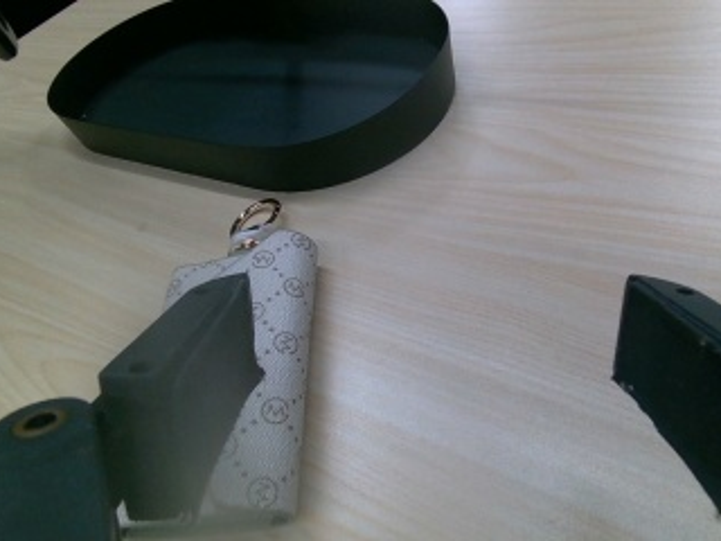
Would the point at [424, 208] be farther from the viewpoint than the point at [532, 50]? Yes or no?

No.

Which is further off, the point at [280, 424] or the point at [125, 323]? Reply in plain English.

The point at [125, 323].

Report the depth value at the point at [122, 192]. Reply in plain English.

Depth: 11.8 inches.

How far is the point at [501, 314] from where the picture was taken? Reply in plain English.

Close to 7.0 inches.

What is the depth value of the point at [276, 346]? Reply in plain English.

Around 6.6 inches.

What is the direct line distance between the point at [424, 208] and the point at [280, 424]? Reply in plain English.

It comes to 4.6 inches.

